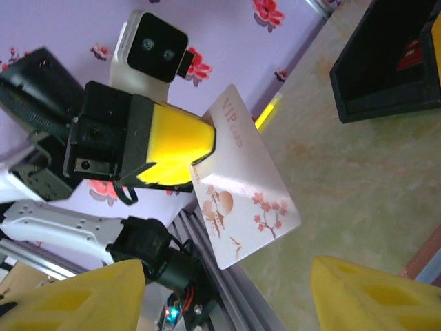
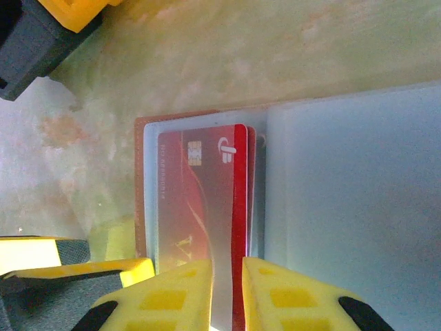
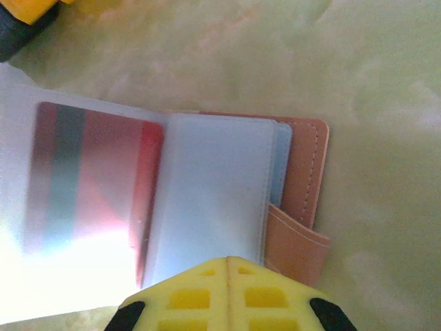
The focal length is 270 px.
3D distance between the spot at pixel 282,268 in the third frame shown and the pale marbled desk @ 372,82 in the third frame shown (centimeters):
7.2
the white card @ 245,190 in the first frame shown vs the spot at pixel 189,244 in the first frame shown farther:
spot at pixel 189,244 in the first frame shown
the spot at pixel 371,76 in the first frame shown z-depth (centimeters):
35.0
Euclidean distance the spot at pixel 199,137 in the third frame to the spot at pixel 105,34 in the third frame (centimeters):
12.1
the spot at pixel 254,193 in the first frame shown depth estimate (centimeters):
12.6
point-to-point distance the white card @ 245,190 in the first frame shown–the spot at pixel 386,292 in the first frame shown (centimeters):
7.1
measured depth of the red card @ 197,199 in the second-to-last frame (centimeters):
11.6
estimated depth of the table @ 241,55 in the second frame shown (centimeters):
12.1
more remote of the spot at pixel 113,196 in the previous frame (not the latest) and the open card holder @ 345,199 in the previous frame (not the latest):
spot at pixel 113,196 in the previous frame (not the latest)
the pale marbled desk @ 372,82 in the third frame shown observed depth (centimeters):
9.2
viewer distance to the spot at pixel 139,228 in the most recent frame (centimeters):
12.7
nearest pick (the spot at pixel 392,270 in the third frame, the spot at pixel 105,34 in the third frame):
spot at pixel 392,270 in the third frame
